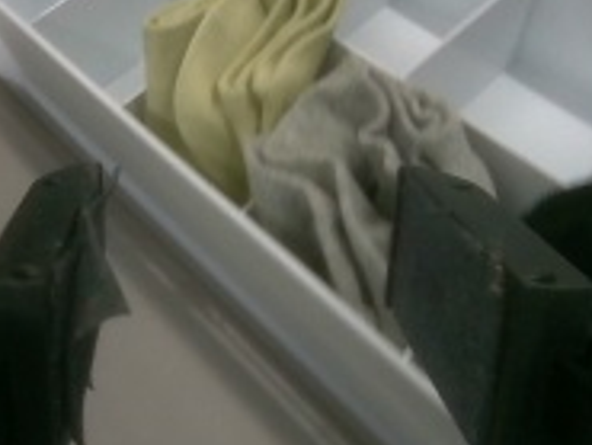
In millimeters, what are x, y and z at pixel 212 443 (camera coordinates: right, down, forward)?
(-28, 71, 230)

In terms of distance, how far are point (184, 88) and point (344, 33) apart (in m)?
0.116

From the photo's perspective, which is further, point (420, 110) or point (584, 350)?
point (420, 110)

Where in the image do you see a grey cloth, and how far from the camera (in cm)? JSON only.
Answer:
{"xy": [356, 161], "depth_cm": 19.4}

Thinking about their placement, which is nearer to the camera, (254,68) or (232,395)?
(254,68)

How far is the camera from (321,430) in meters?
0.230

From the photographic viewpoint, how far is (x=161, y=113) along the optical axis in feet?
0.753

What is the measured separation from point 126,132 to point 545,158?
160 millimetres

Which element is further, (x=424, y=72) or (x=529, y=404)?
(x=424, y=72)

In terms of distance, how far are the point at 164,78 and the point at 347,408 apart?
0.398 ft

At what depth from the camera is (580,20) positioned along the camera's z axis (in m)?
0.265

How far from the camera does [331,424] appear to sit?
231 mm

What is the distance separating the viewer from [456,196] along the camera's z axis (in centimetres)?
9.2

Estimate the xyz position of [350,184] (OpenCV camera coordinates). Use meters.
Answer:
(0.014, -0.010, 0.187)

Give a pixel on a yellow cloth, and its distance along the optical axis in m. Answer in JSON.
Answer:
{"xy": [251, 52], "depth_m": 0.220}

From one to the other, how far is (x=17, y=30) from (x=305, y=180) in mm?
121

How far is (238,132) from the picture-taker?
216 mm

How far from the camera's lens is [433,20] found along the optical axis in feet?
1.029

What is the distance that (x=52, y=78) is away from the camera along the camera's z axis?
0.797 feet
